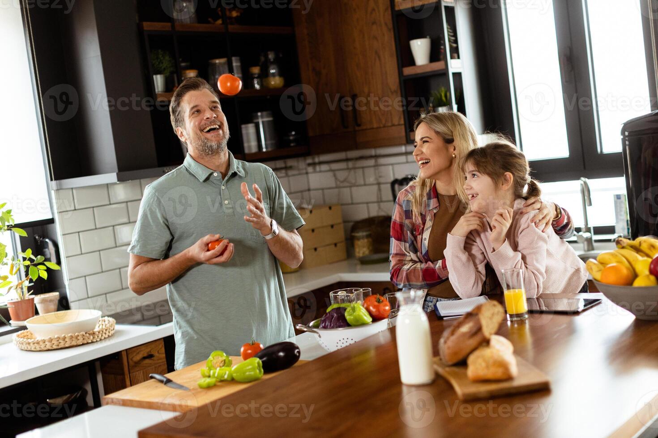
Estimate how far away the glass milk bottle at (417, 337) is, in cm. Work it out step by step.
Endpoints: (408, 289), (417, 385)
Actual size ≈ 19.4 cm
Size in pixels = √((417 − 408)² + (385 − 289)²) = 96 px
Focal length ≈ 670 px
Depth = focal length × actual size / size in pixels = 670 × 19.4 / 96 = 135.4 cm
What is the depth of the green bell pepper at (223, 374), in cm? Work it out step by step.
Endpoints: (211, 374), (232, 374)
Actual size ≈ 5.2 cm
Size in pixels = 232 − 211 = 21 px
Depth = focal length × actual size / size in pixels = 670 × 5.2 / 21 = 165.9 cm
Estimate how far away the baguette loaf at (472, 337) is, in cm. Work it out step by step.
Endpoints: (439, 357), (503, 308)
Actual size ≈ 16.2 cm
Size in pixels = √((503 − 439)² + (357 − 308)²) = 81 px
Depth = focal length × actual size / size in pixels = 670 × 16.2 / 81 = 134.0 cm
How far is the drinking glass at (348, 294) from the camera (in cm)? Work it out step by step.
Endpoints: (329, 295), (364, 295)
Actual size ≈ 10.2 cm
Size in pixels = 364 − 329 = 35 px
Depth = focal length × actual size / size in pixels = 670 × 10.2 / 35 = 195.3 cm
